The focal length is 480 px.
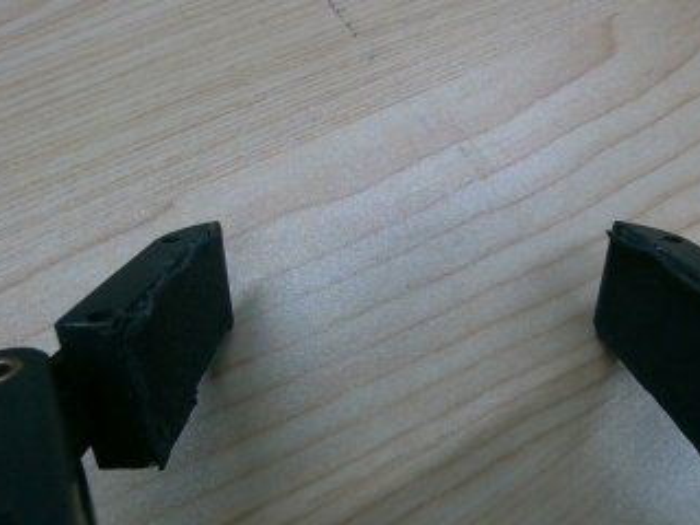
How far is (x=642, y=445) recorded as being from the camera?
8.9cm

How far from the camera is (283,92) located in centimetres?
13.0

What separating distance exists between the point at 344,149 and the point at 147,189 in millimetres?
49

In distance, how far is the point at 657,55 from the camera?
0.430ft

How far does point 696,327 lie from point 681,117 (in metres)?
0.09

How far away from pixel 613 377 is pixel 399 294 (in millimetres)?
48

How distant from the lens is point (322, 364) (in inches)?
3.92

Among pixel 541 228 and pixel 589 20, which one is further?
pixel 589 20

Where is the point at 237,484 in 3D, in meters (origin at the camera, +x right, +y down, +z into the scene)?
(-0.021, 0.042, 0.091)

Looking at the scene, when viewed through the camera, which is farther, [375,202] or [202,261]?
[375,202]

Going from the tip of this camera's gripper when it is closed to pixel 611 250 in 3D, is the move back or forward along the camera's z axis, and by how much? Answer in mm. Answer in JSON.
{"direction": "back", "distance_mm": 27}

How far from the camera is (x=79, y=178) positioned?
0.12m

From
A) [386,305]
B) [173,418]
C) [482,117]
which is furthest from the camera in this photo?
[482,117]

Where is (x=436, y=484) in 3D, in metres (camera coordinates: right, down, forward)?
(0.016, 0.042, 0.089)

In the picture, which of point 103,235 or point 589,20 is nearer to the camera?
point 103,235

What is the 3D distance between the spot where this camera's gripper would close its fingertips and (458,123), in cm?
4.0

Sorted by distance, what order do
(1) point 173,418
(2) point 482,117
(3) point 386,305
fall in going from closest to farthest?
(1) point 173,418 → (3) point 386,305 → (2) point 482,117

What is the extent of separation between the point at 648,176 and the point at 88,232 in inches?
5.41

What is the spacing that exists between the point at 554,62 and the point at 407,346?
9.4 cm

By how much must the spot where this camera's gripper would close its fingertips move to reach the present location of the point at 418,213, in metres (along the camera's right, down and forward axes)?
(0.004, -0.007, 0.006)

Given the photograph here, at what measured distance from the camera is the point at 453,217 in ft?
0.37

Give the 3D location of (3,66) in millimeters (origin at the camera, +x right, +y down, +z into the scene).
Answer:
(-96, -55, 139)

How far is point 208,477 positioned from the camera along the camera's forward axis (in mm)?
92

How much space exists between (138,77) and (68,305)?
66 mm

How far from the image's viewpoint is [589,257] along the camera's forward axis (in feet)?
0.35

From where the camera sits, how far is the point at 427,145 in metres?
0.12

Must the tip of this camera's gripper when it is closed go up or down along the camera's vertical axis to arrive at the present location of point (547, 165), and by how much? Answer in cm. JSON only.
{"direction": "up", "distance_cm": 2.0}
